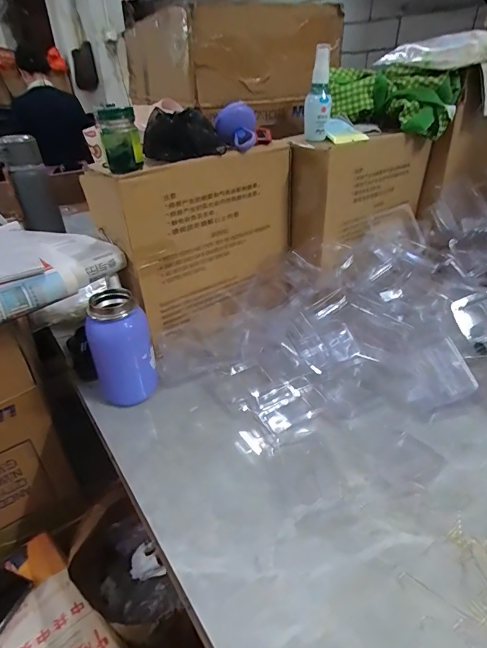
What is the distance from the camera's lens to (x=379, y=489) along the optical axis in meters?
0.401

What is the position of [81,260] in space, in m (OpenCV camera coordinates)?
(-0.207, -0.081, 0.498)

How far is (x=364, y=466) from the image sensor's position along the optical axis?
0.424 m

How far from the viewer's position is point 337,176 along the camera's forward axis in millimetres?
584

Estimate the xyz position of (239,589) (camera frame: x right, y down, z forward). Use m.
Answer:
(-0.003, 0.224, 0.326)

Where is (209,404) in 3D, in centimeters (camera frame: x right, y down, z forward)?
(-4.5, 10.5, 50.6)

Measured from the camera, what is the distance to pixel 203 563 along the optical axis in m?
0.343

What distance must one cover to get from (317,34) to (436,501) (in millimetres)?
825

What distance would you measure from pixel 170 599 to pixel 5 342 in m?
0.474

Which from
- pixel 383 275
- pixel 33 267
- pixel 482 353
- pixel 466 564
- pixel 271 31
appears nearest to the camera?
pixel 466 564

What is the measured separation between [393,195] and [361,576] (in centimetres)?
60.8

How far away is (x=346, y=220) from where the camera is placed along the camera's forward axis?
642mm

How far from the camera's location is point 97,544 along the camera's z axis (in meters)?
0.661

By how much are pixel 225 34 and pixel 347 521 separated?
0.781m

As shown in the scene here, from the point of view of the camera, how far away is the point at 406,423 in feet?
1.550

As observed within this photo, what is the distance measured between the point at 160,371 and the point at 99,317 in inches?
5.98

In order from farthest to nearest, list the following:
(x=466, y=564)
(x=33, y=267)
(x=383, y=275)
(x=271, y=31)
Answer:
(x=271, y=31), (x=383, y=275), (x=33, y=267), (x=466, y=564)

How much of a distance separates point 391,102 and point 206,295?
444mm

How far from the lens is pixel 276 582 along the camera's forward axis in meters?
0.330

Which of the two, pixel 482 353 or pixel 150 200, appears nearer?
pixel 150 200

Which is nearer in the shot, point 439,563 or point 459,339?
point 439,563

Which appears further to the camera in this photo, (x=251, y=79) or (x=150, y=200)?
(x=251, y=79)

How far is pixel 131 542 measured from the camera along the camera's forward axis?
2.205 feet
